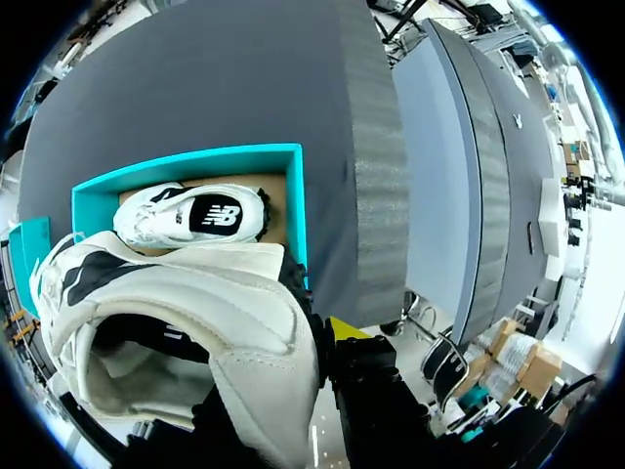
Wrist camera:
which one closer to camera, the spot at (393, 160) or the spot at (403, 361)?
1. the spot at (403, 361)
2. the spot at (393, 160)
2
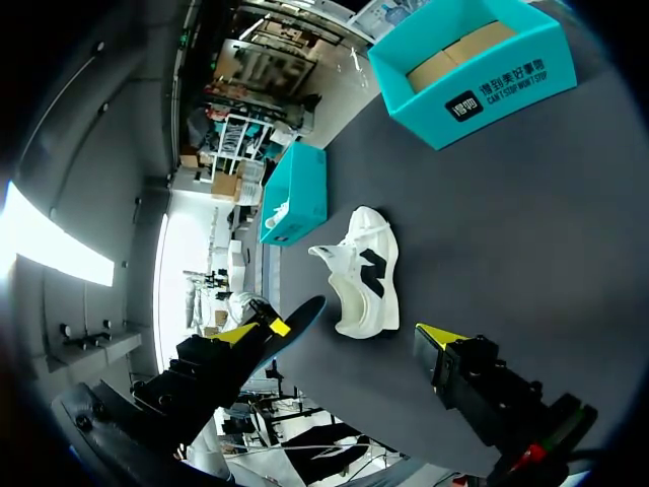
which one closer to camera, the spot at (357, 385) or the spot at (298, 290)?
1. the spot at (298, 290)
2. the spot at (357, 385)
2
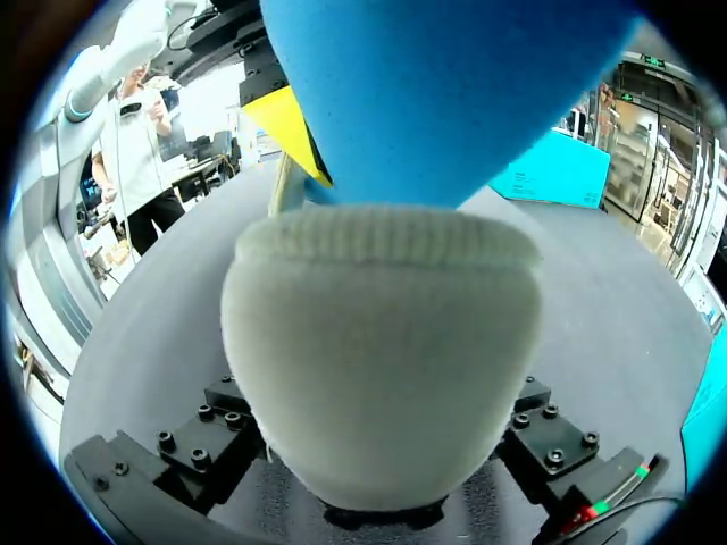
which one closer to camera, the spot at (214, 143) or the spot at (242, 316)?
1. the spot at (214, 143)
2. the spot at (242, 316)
2
